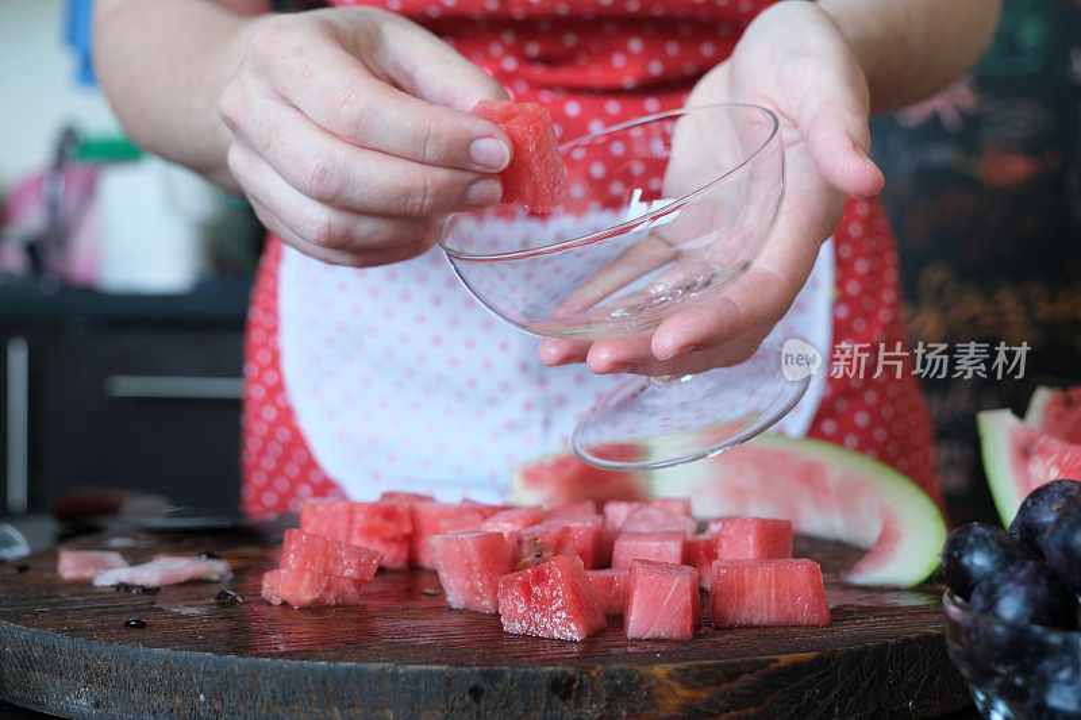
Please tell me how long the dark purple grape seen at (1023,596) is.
0.024 m.
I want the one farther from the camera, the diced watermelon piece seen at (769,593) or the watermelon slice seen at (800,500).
The watermelon slice.
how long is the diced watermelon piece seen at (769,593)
0.035 m.
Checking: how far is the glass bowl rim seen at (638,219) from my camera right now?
0.533 m.
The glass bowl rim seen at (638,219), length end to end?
0.110 m.
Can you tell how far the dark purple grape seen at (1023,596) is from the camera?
0.411 m.
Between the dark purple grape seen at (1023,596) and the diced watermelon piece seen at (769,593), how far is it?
0.136 m.
